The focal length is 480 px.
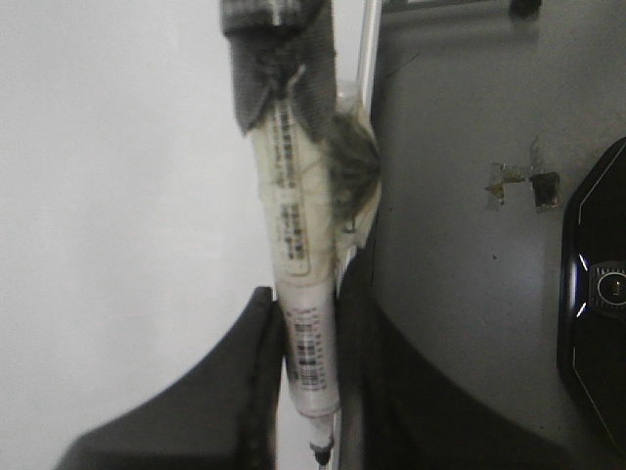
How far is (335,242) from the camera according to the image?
4.28 inches

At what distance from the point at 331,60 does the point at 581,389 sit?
87.8 centimetres

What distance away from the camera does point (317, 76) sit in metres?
0.10

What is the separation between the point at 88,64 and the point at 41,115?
4.1 cm

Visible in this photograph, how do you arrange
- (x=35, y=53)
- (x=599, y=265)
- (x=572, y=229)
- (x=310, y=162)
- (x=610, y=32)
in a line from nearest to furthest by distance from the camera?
(x=310, y=162)
(x=35, y=53)
(x=599, y=265)
(x=572, y=229)
(x=610, y=32)

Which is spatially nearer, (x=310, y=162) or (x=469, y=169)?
(x=310, y=162)

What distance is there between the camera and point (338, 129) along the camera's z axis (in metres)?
0.10

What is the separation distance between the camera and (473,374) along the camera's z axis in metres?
0.93

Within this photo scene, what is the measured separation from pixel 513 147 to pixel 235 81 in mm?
977

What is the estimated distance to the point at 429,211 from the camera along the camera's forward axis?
101.3 cm

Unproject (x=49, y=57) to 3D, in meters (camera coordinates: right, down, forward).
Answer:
(-0.154, -0.091, 0.282)

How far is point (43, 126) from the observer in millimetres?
284

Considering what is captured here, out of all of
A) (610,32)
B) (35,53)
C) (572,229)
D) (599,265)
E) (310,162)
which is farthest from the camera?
(610,32)

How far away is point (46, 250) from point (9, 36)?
0.12 m

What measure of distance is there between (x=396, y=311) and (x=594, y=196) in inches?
16.66

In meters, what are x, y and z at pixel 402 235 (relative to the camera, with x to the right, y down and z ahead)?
(0.190, 0.047, 1.026)

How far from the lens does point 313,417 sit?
0.12 meters

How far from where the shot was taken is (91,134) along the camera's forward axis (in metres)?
0.29

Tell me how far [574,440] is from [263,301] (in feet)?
3.12

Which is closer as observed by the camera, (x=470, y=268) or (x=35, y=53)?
(x=35, y=53)

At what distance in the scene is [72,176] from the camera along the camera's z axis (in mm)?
290

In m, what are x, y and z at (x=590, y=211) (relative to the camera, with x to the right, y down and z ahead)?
(0.466, -0.004, 0.816)

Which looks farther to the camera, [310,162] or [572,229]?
[572,229]
